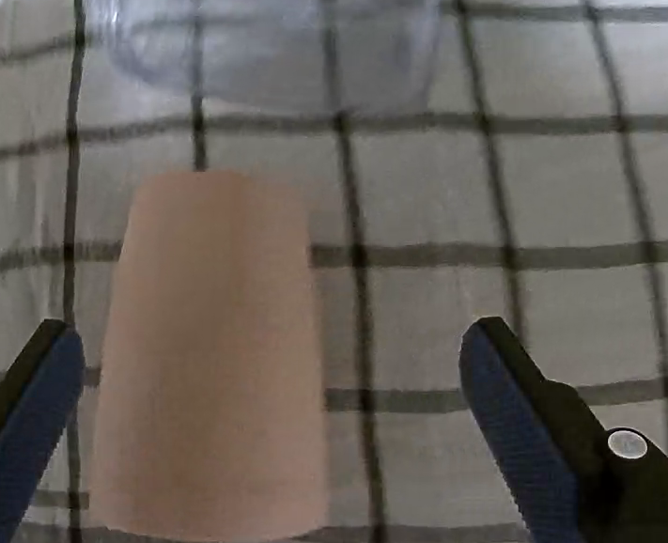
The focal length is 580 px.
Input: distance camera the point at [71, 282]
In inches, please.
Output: 8.9 inches.
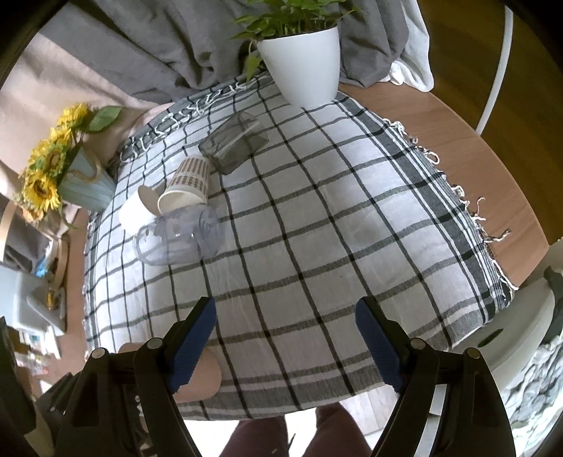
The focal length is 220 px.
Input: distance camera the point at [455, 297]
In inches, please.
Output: 7.1 inches.
